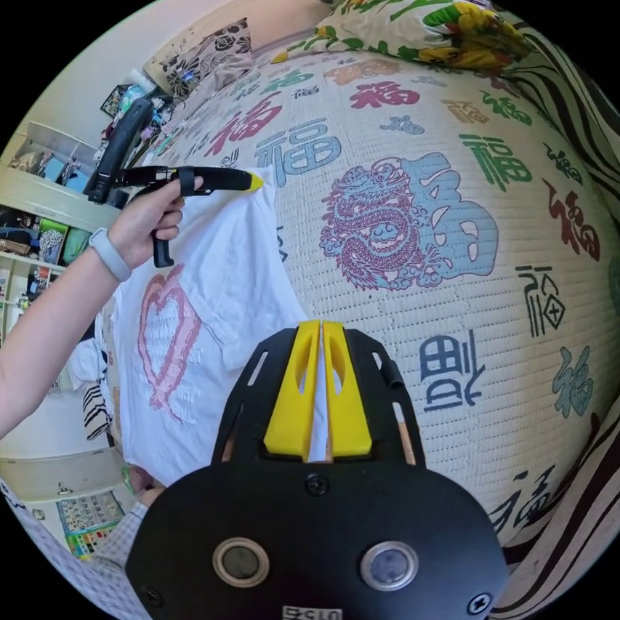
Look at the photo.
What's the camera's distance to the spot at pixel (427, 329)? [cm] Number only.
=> 17.4
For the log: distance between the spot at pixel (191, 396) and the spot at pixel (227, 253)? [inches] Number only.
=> 9.3
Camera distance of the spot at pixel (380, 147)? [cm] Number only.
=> 22.4
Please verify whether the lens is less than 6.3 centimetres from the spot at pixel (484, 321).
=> No
